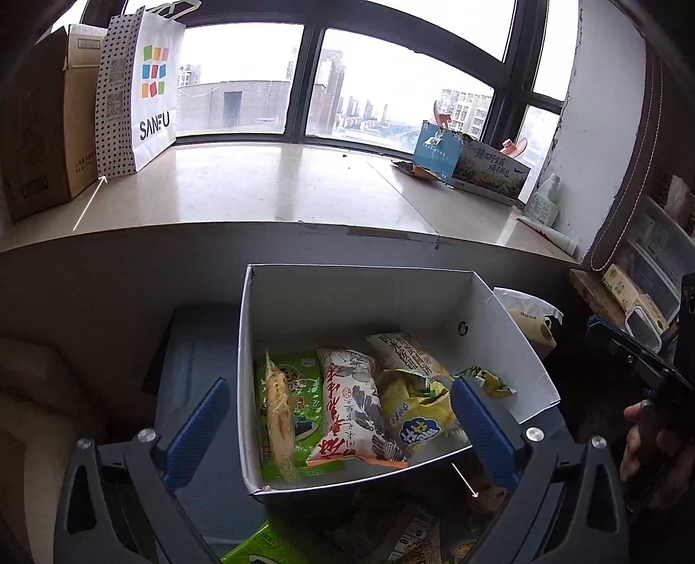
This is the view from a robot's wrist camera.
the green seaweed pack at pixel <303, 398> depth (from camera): 26.7 cm
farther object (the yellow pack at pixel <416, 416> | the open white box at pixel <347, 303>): the open white box
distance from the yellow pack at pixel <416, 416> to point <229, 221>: 29.2 cm
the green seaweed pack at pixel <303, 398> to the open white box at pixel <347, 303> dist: 11.9 cm
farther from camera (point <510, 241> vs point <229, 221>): point <510, 241>
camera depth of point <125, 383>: 43.9 cm
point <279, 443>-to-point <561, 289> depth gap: 36.6 cm
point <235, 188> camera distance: 36.8 cm
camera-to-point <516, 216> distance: 64.1 cm
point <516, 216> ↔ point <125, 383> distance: 112.0 cm
